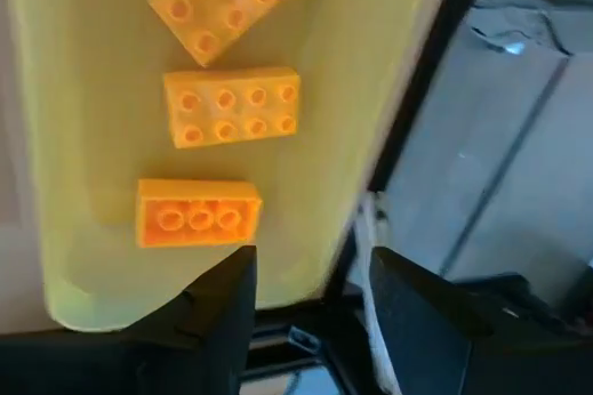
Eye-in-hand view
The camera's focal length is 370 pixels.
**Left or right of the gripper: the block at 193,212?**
left

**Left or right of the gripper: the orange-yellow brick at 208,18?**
left

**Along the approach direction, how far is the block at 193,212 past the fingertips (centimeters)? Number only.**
9.0

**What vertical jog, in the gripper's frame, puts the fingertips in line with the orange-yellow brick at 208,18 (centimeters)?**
up: 7.5

